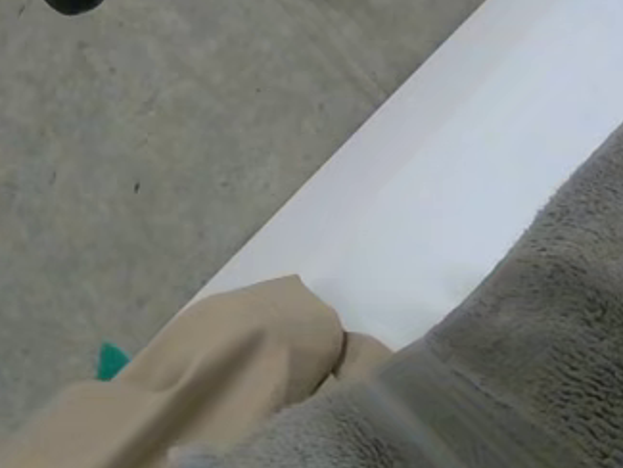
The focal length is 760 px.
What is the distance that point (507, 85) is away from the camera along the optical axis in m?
0.466

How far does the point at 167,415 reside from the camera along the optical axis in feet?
0.981

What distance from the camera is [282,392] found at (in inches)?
12.19

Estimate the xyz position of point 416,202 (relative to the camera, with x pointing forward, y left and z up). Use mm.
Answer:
(437, -62, 19)

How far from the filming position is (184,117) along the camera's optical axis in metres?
0.638

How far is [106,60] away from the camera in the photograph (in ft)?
2.016

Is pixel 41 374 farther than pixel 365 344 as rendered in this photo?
Yes

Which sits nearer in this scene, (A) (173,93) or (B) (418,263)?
(B) (418,263)

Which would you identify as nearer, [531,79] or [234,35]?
[531,79]

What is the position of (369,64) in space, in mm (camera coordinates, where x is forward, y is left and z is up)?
(674, -53, 155)

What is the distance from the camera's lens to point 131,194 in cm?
63.7

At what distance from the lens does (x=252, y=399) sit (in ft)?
0.999

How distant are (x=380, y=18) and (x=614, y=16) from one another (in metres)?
0.284

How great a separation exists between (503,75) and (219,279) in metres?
0.294

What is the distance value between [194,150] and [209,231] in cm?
7.1

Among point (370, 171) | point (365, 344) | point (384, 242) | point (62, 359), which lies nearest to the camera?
point (365, 344)

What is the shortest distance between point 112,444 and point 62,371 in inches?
14.77

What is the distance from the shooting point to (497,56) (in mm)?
524

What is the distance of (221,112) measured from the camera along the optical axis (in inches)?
25.42

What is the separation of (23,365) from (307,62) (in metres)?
0.345

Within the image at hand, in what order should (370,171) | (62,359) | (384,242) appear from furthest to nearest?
(62,359) → (370,171) → (384,242)

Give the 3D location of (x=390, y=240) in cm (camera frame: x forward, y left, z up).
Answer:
(42.2, -4.5, -0.3)

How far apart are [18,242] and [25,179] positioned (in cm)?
5.1
